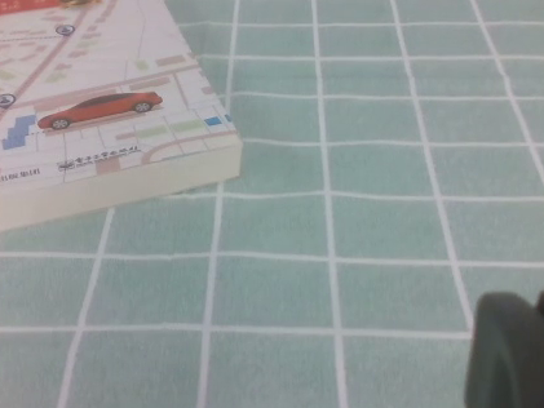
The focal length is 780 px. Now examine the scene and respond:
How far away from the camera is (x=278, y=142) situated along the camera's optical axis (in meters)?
0.392

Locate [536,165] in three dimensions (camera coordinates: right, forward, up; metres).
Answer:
(0.124, 0.379, 0.018)

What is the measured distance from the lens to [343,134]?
397 millimetres

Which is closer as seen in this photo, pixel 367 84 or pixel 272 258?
pixel 272 258

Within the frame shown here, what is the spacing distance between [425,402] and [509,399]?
0.181 meters

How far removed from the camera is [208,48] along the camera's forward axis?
0.465 m

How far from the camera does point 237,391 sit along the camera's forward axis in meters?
0.277

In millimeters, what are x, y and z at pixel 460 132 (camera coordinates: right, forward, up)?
(94, 399, 36)

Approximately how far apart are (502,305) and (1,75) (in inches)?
14.34

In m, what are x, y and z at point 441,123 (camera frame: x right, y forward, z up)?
(0.086, 0.405, 0.041)

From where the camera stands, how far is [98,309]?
0.307 meters

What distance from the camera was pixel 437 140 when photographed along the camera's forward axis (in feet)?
1.294

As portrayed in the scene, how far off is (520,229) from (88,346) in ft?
0.617

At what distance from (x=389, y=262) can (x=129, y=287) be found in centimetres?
10.8

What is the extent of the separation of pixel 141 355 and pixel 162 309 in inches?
0.93

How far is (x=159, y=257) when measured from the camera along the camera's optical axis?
1.079ft

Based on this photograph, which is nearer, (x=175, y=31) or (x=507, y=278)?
(x=507, y=278)

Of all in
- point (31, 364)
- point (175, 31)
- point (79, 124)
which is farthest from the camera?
point (175, 31)

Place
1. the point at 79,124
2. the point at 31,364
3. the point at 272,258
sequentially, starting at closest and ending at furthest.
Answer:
the point at 31,364
the point at 272,258
the point at 79,124

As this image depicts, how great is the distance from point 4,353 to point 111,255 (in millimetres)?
62

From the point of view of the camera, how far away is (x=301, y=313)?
0.306 m

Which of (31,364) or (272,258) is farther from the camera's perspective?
(272,258)

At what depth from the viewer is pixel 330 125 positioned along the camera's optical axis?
1.322 feet
